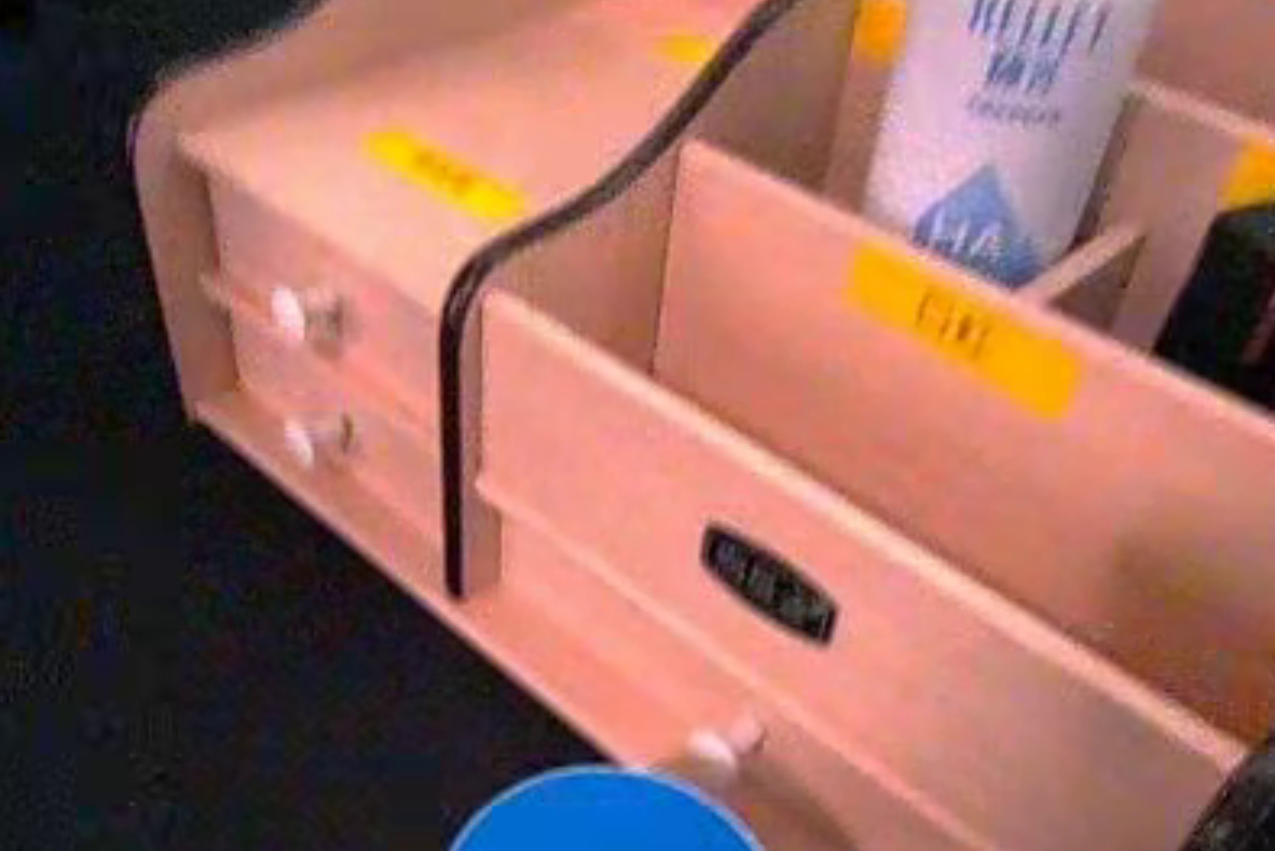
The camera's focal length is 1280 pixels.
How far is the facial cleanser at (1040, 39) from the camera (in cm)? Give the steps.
True span ≈ 4.1 cm
Opposite edges: (912, 7), (1134, 63)
Span in the image = √((1134 - 912)² + (63 - 7)²) = 229 px
Distance = focal length · true span / span in the image = 1280 · 4.1 / 229 = 22.9 cm
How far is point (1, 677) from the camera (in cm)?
29.2
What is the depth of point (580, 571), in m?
0.28
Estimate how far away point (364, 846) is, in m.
0.27
